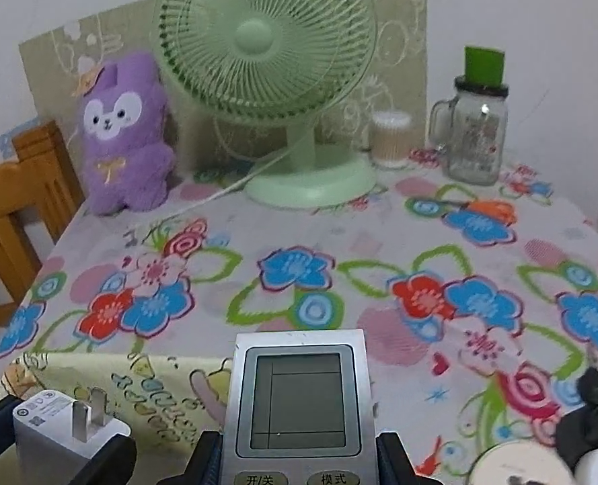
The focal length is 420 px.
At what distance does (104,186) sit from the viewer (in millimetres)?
512

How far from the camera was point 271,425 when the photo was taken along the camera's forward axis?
0.107m

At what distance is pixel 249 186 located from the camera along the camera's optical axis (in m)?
0.531

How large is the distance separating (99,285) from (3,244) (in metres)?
0.379

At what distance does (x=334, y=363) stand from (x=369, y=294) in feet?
0.740

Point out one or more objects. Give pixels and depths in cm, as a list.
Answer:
- round compact (518, 481): 18.9 cm
- cotton swab pot (391, 138): 55.3 cm
- floral tablecloth (357, 256): 40.0 cm
- box (142, 383): 18.3 cm
- purple plush (125, 135): 49.2 cm
- green fan (270, 74): 37.1 cm

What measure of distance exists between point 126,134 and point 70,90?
0.159 metres

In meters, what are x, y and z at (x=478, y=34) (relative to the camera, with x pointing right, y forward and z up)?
(0.266, 0.540, 0.337)

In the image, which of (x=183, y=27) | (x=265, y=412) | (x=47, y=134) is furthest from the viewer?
(x=47, y=134)

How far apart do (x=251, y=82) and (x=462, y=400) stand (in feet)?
1.081

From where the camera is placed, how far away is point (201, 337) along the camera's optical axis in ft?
1.064

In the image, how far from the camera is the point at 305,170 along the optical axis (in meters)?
0.524

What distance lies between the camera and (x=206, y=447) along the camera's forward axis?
0.322ft

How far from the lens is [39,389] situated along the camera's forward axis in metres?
0.193

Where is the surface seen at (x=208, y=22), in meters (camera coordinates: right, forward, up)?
(-0.081, 0.346, 0.212)

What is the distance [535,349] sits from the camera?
28.3cm

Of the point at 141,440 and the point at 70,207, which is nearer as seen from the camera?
the point at 141,440

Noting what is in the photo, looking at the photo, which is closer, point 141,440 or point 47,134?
point 141,440
